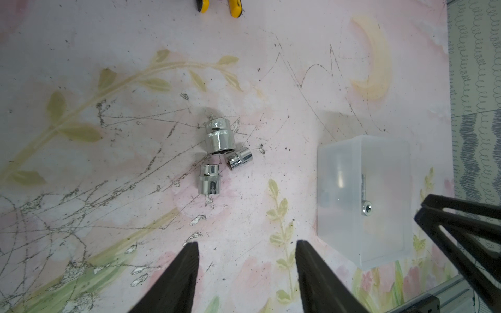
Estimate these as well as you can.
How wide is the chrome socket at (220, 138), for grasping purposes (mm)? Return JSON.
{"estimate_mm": 29}
